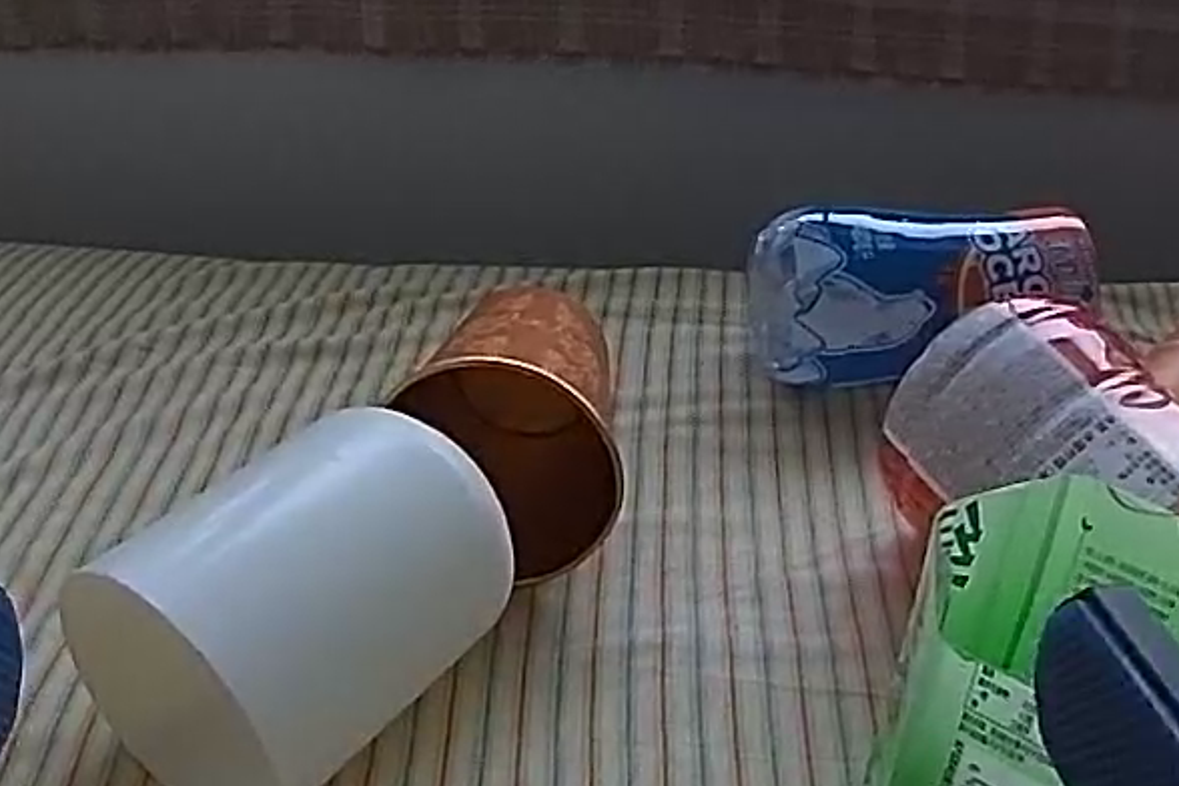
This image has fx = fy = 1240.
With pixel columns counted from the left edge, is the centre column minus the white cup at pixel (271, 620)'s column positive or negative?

Positive.

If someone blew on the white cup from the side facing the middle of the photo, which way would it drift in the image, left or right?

Left.

